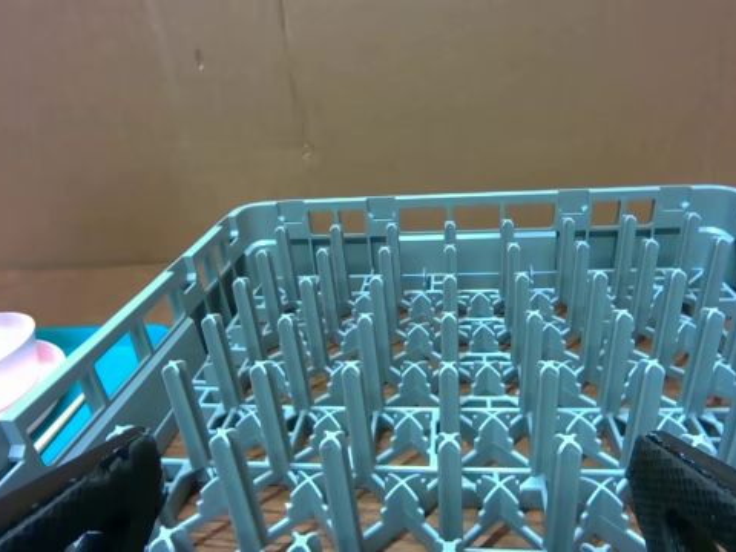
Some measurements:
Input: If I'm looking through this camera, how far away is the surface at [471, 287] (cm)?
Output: approx. 49.6cm
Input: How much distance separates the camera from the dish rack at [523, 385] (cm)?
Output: approx. 32.9cm
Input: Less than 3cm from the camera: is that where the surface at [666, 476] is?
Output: no
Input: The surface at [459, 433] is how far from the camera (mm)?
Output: approx. 316mm
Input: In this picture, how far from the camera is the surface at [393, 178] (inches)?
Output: approx. 23.1in
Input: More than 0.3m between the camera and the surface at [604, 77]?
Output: yes
